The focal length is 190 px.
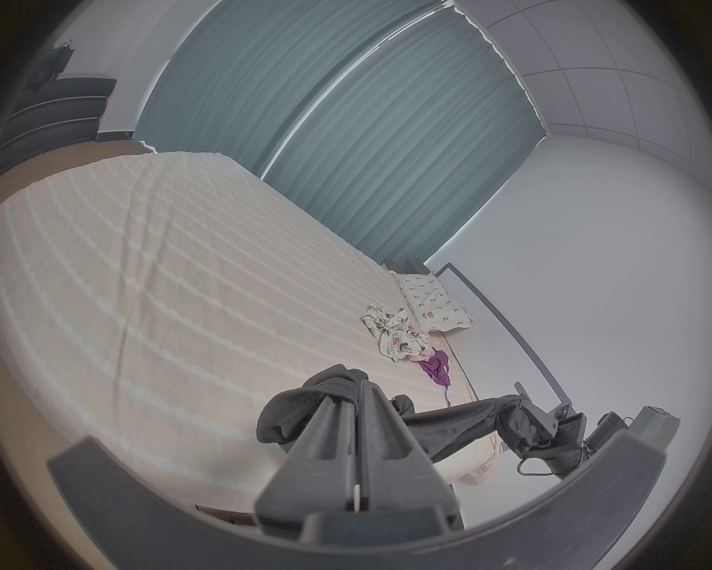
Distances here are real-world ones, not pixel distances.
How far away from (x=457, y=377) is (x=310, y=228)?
50.37 inches

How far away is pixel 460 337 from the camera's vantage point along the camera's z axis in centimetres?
125.6

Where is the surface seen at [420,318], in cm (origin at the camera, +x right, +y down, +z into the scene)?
(43.9, 22.3, 123.4)

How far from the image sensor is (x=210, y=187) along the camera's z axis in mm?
629

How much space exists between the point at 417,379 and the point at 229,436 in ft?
2.254

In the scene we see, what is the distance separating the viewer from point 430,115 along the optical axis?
4.081 feet

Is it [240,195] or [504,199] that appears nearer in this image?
[240,195]

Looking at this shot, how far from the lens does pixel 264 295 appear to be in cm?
48.1

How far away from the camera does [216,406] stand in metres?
0.225

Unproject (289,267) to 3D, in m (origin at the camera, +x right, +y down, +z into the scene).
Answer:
(-0.230, -0.061, 0.662)

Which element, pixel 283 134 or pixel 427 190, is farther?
pixel 427 190

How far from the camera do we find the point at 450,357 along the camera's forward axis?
1.169 meters

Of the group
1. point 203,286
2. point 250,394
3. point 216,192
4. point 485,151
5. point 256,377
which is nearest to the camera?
point 250,394

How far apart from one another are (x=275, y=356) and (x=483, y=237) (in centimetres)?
188.0

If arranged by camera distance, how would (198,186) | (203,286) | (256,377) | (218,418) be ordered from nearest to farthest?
1. (218,418)
2. (256,377)
3. (203,286)
4. (198,186)

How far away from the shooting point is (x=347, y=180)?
1.525m

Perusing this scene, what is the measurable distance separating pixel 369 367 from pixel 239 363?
15.22 inches

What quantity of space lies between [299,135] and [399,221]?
46.06 inches

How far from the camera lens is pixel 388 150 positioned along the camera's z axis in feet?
4.610

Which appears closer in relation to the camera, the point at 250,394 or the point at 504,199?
the point at 250,394

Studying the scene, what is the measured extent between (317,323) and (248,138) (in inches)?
64.59

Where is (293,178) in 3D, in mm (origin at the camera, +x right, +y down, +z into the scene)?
(-515, -897, 1466)

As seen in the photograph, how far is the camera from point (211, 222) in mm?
507
